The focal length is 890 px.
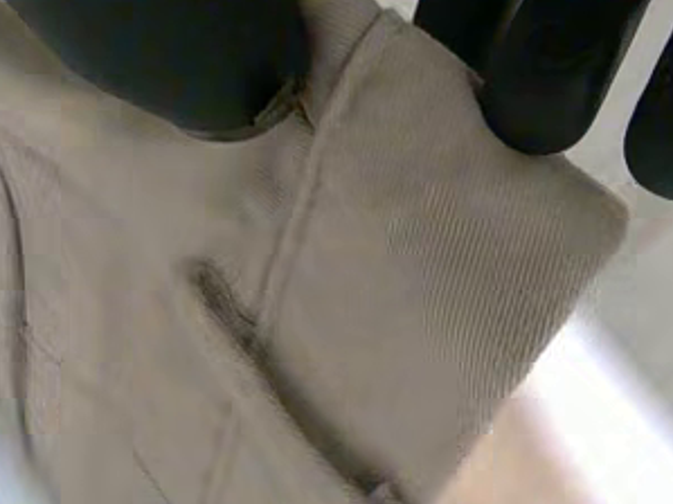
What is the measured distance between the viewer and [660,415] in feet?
1.965

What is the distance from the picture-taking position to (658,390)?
23.65 inches

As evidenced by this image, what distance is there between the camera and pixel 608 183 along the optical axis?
0.631 metres

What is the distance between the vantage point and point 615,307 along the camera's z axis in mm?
621

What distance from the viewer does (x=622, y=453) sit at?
1.817 ft

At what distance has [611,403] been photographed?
0.611 m

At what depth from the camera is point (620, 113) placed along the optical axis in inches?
24.57

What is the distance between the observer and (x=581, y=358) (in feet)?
2.076
